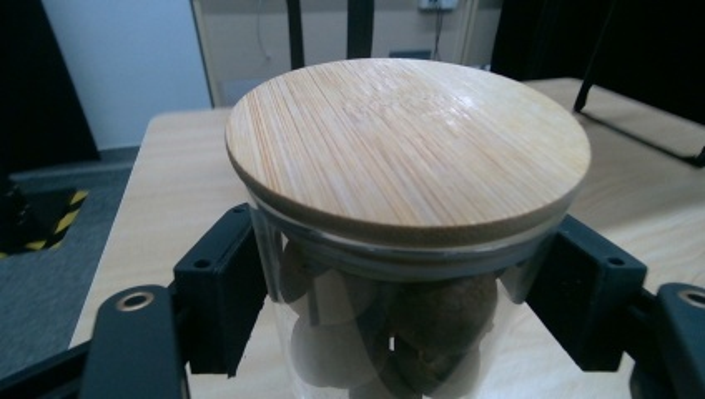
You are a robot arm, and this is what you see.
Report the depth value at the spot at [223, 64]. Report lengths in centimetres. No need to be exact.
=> 142 cm
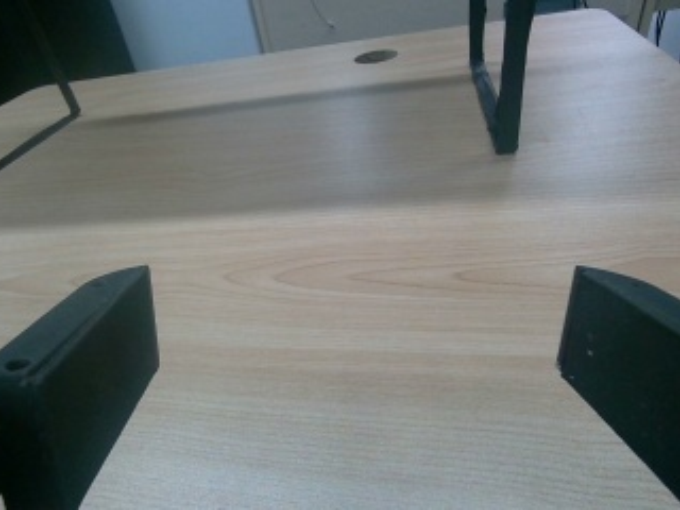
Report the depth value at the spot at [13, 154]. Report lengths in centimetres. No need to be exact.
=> 39 cm
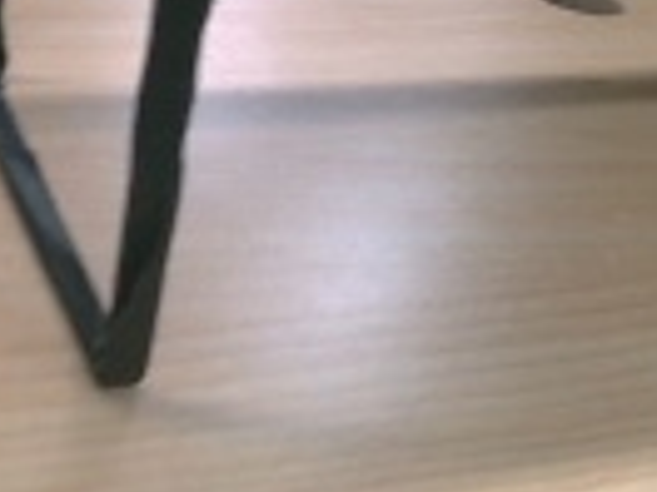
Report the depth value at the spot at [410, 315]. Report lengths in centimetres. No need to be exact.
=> 30 cm
